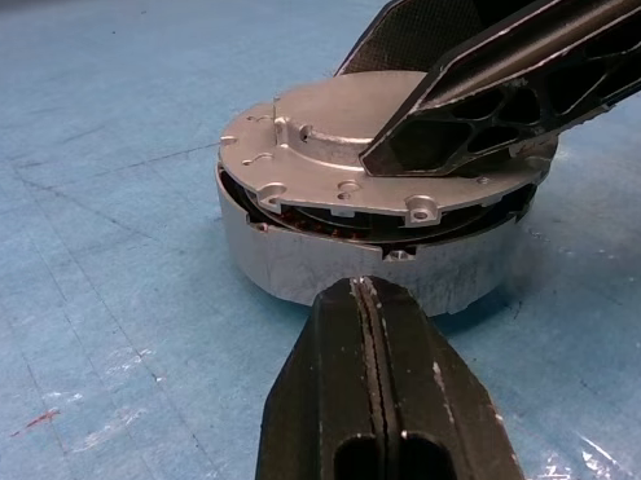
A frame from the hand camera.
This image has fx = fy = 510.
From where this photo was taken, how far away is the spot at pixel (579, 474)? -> 11 centimeters
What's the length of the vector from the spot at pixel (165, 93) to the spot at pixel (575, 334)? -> 23 centimeters
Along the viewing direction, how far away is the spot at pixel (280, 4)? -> 40 centimeters
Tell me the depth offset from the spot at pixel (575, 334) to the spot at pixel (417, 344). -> -6 centimeters
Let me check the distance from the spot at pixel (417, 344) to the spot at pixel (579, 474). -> 6 centimeters
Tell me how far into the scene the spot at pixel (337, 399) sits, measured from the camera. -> 7 centimeters
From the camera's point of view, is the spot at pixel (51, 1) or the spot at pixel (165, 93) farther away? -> The spot at pixel (51, 1)
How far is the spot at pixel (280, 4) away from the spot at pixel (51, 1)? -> 21 centimeters
